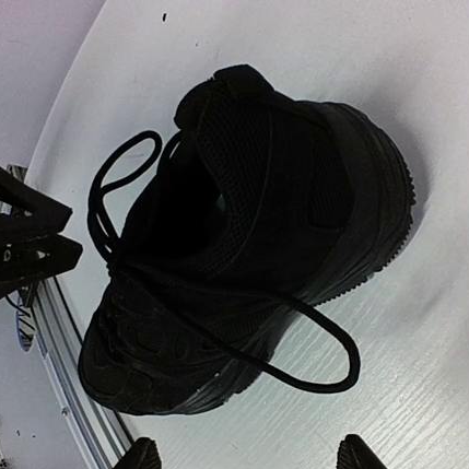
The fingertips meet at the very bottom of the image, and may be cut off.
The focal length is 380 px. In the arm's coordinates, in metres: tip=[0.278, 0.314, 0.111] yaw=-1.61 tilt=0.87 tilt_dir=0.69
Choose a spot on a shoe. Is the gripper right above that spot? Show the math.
Shoe: pixel (274, 204)
Going straight down, the gripper lands at: (387, 384)
Gap right in the image ~ -0.010 m
Gap up in the image ~ 0.076 m
Image right, in the arm's axes = (cos(yaw), sin(yaw)) = (cos(-1.61), sin(-1.61)) = (-0.039, -0.999)
Image up, in the arm's axes = (-sin(yaw), cos(yaw)) = (0.999, -0.039)
Move = gap right * image right + gap up * image up = -0.010 * (-0.039, -0.999) + 0.076 * (0.999, -0.039) = (0.076, 0.007) m
Goal = tip + move = (0.278, 0.314) + (0.076, 0.007) = (0.354, 0.321) m
Length of the move = sqrt(0.076**2 + 0.007**2) = 0.076 m
Lined up (within 0.02 m)? 0.076 >= 0.02, so no
